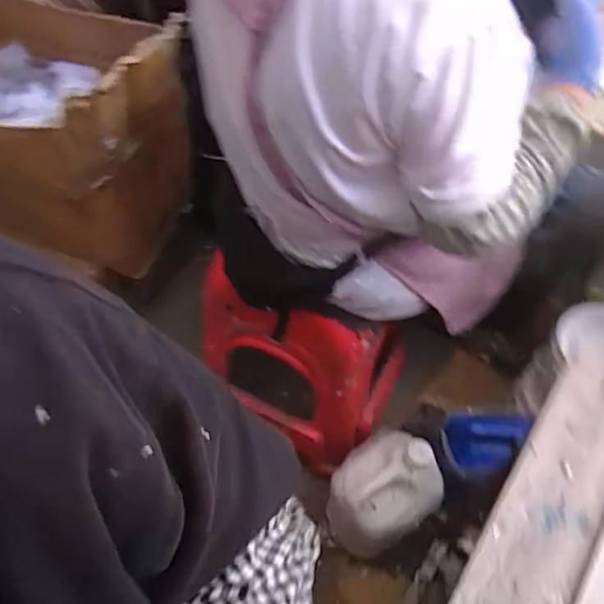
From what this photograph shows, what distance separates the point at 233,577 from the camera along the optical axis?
319 mm

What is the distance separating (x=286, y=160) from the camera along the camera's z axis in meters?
0.535

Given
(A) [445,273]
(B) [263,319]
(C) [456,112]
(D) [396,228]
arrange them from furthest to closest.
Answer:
(B) [263,319]
(A) [445,273]
(D) [396,228]
(C) [456,112]

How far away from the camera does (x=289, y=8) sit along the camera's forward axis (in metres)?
0.450

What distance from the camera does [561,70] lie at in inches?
23.29

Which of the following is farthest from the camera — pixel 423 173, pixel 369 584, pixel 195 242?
pixel 195 242

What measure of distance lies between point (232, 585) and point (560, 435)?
0.362 meters

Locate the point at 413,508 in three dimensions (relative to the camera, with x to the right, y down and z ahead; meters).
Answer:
(0.189, 0.351, 0.921)

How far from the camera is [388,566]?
3.593 feet

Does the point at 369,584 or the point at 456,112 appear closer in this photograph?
the point at 456,112

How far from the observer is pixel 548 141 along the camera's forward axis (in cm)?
57.2

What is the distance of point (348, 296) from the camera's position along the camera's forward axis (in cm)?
74.2

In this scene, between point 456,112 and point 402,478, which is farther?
point 402,478

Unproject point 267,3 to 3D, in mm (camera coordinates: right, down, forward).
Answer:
(-30, -259, 470)

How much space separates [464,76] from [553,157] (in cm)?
21.4

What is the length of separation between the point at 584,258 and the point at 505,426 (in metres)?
0.435

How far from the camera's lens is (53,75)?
3.885 ft

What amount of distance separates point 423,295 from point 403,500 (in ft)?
1.265

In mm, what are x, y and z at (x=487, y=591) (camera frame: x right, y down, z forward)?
(155, 241, 451)

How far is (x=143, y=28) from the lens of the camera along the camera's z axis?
1.038m

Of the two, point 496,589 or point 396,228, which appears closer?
point 496,589

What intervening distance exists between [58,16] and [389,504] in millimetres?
1109

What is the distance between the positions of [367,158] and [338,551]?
34.79 inches
